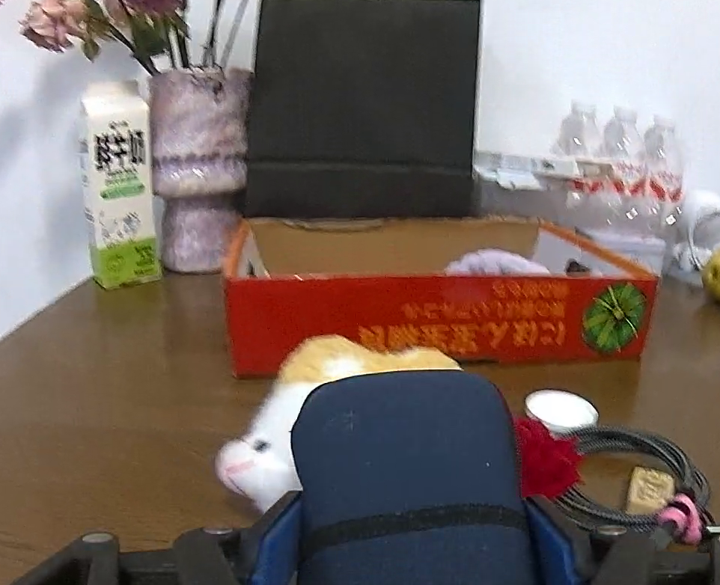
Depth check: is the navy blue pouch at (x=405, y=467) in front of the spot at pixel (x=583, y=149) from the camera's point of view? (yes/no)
Yes.
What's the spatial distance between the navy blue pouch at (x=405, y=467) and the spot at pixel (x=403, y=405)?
2.3 centimeters.
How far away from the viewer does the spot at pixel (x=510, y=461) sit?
14.3 centimeters.
